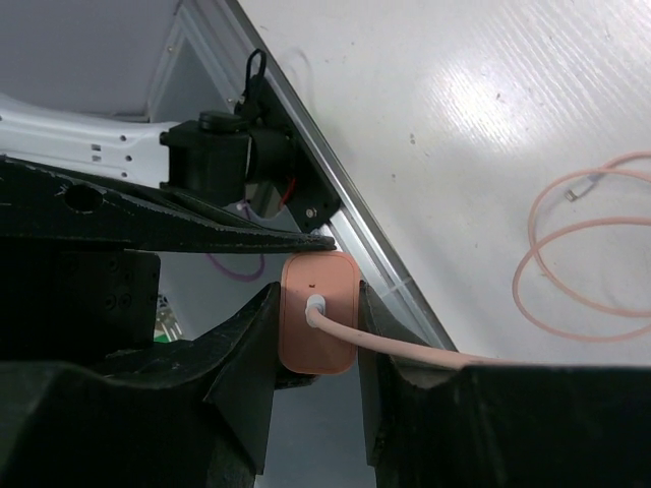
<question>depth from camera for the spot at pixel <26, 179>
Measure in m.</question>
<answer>0.102</answer>
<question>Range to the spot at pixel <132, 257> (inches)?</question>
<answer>6.3</answer>
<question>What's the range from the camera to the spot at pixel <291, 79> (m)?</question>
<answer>0.461</answer>
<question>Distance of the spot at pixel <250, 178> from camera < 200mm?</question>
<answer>No.</answer>
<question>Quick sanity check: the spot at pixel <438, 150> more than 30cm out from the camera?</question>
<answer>Yes.</answer>
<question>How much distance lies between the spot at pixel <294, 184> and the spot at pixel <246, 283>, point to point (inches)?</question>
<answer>7.9</answer>
